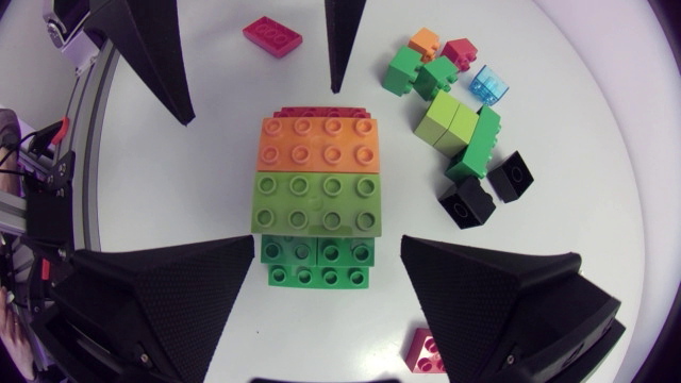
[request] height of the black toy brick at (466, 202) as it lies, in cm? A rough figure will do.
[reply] 3 cm
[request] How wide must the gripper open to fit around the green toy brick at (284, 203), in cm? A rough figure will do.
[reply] 3 cm
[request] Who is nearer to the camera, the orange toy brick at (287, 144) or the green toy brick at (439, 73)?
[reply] The orange toy brick
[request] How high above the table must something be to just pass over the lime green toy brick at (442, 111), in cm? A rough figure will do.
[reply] 3 cm
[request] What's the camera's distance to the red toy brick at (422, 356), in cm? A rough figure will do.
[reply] 12 cm
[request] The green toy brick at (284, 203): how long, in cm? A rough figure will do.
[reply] 6 cm
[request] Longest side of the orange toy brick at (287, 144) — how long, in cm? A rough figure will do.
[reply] 6 cm
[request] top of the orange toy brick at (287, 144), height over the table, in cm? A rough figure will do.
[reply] 6 cm
